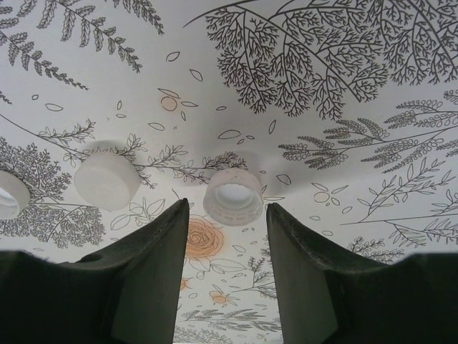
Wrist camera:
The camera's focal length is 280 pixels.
The small white bottle cap located at column 15, row 195 would linger in the frame longest under a pan in which direction, left or right? left
If the small white plastic cap located at column 232, row 200 were knocked directly away from the small white bottle cap located at column 15, row 195, would it slide toward the right or left edge of the picture? right
